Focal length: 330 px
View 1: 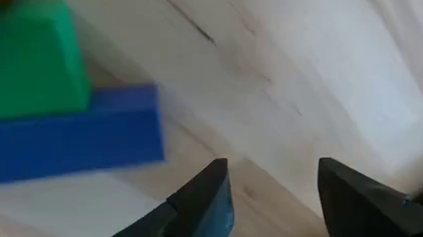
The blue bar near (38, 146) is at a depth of 101 mm.
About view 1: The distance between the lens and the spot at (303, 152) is 145 mm.
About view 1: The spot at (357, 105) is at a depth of 134 mm.
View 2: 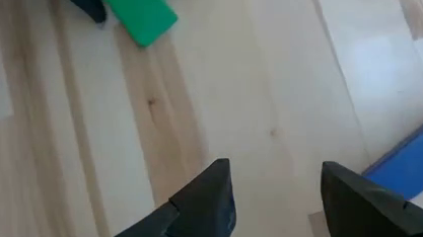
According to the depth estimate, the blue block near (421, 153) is 159 mm from the camera.
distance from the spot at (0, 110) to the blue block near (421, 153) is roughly 274 mm
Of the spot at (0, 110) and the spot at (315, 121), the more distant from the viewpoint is the spot at (0, 110).
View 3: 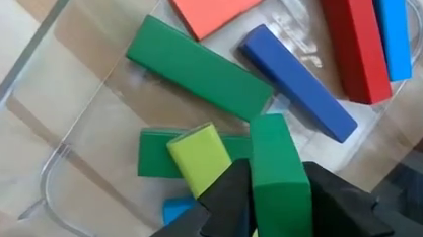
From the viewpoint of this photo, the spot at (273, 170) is 88 mm away.
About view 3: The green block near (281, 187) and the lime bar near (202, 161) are 82 mm apart.
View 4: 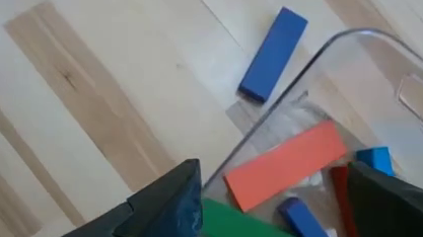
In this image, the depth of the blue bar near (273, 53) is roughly 252 mm.
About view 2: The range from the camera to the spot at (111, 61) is 228 mm.
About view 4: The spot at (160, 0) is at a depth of 267 mm.
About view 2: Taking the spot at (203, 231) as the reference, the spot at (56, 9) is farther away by 175 mm.
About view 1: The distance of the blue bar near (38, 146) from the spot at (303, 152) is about 101 mm.
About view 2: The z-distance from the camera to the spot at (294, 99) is 192 mm.
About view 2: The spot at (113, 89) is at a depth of 226 mm.
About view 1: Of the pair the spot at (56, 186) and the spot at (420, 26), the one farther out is the spot at (56, 186).
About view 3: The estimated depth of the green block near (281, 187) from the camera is 82 mm.
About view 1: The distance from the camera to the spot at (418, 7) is 110 mm.
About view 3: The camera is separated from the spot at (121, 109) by 184 mm.
